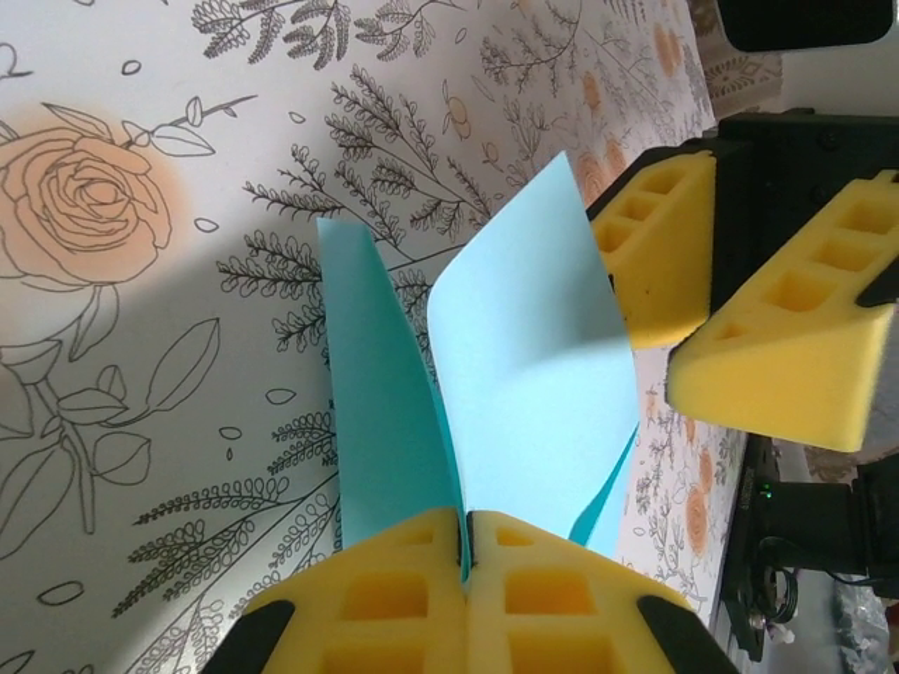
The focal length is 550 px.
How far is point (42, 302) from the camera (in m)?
0.084
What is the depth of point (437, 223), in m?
0.163
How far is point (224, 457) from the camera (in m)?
0.103
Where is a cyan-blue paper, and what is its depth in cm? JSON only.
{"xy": [526, 435], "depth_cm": 12.8}
